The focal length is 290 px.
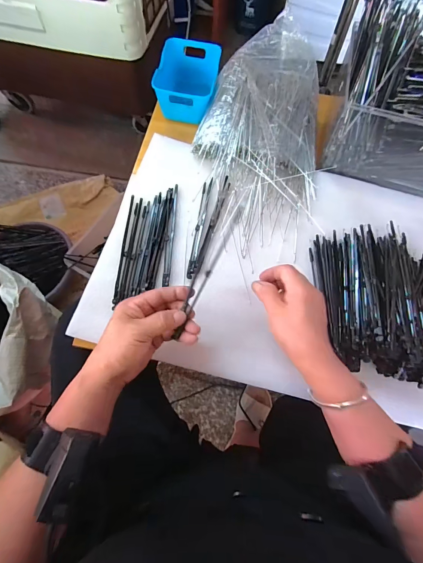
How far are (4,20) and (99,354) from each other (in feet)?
3.577

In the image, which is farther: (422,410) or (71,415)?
(422,410)

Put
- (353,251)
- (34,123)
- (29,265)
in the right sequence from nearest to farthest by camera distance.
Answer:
(353,251) → (29,265) → (34,123)

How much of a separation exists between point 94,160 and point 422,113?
1.104m

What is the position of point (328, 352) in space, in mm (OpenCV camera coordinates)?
(121, 73, 305)

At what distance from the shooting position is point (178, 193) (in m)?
0.479

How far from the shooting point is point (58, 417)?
0.296 metres

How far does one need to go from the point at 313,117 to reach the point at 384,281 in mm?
332

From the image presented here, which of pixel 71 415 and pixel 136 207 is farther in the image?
pixel 136 207

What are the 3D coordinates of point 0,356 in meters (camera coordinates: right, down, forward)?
(-0.317, 0.113, 0.444)

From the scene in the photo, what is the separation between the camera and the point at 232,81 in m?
0.504

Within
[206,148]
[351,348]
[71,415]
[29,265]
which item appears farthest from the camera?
[29,265]

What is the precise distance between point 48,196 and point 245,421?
97.6cm

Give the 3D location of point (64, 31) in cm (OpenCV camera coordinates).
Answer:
(-42.2, -72.1, 84.5)

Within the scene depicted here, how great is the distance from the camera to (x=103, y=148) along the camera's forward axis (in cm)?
118.3

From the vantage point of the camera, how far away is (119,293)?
0.404 meters

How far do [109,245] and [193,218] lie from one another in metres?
0.133

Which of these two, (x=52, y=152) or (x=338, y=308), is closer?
(x=338, y=308)

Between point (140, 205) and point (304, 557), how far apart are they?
48.4 centimetres

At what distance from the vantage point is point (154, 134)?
525mm

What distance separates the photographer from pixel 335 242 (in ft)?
1.501

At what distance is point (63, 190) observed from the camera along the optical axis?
1.047 meters

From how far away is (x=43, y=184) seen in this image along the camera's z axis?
110.6cm
